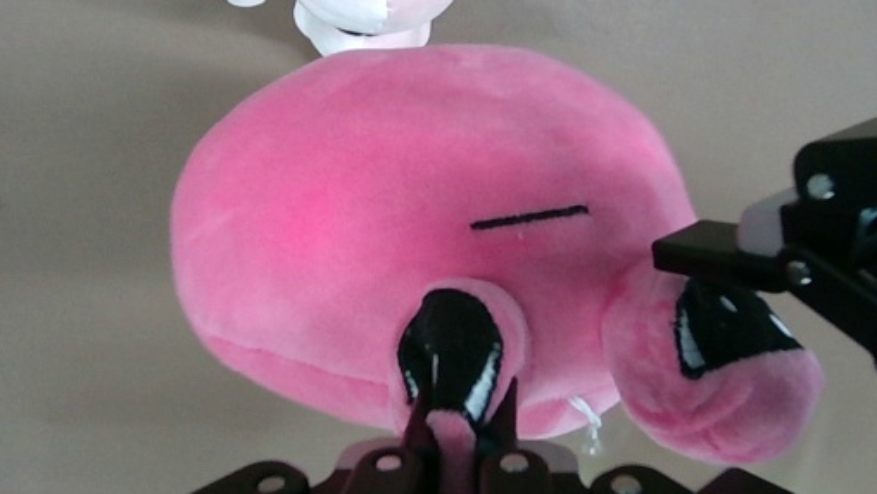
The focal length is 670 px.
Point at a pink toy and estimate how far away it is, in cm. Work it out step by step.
Pixel: (441, 213)
Edges: (320, 409), (674, 164)
Size in the image = √((674 − 320)² + (409 − 164)²) = 431 px
True size ≈ 12.0 cm
Depth = focal length × true size ÷ size in the image = 670 × 12.0 ÷ 431 = 18.7 cm
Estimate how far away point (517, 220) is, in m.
0.183
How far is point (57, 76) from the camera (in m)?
0.452
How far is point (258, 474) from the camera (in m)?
0.111
